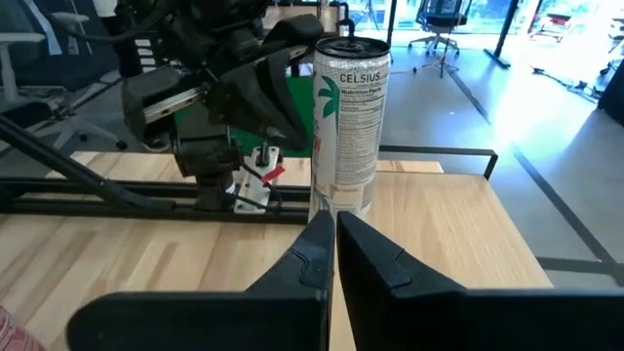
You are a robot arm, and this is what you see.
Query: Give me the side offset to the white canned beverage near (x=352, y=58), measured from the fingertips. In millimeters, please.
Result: Right 19 millimeters.
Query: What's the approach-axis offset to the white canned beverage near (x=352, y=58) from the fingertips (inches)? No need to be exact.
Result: 6 inches.
